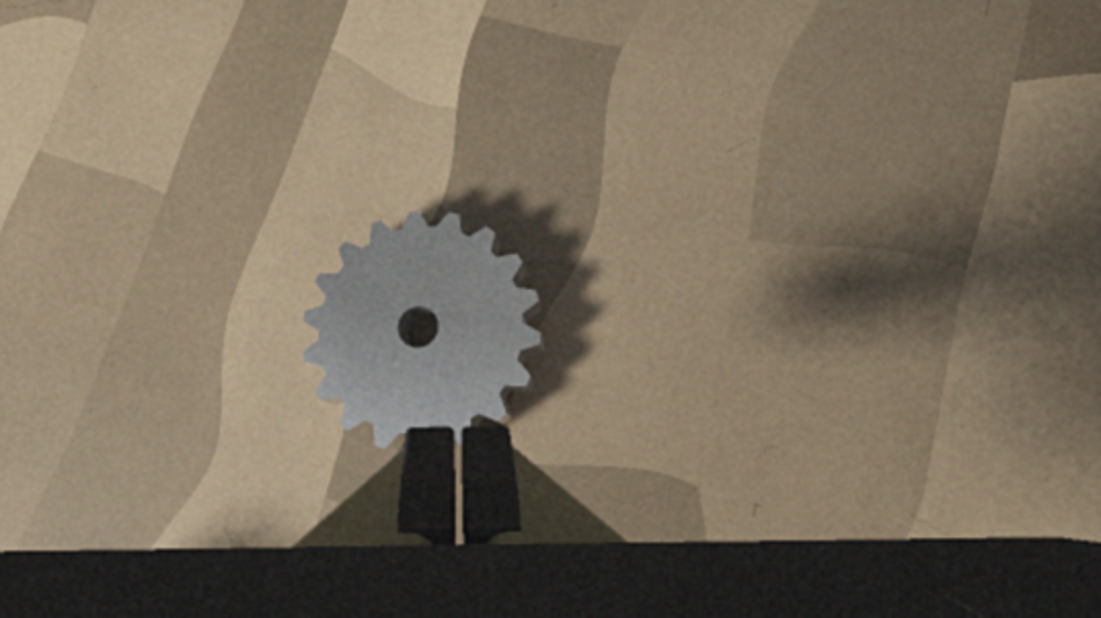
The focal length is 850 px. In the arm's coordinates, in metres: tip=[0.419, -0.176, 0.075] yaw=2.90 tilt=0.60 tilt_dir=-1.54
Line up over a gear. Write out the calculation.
Gear: at (387, 315)
Going straight down, the gripper lands at: (499, 466)
Offset right in the picture ~ -0.021 m
Offset up in the picture ~ 0.030 m
Picture right, in the arm's axes = (cos(yaw), sin(yaw)) = (cos(2.90), sin(2.90)) = (-0.971, 0.239)
Picture up, in the arm's axes = (-sin(yaw), cos(yaw)) = (-0.239, -0.971)
Move = offset right * picture right + offset up * picture up = -0.021 * (-0.971, 0.239) + 0.030 * (-0.239, -0.971) = (0.013, -0.034) m
Goal = tip + move = (0.419, -0.176) + (0.013, -0.034) = (0.432, -0.210) m
Length of the move = sqrt(0.013**2 + (-0.034)**2) = 0.036 m
Lined up already (within 0.02 m)? 0.036 >= 0.02, so no
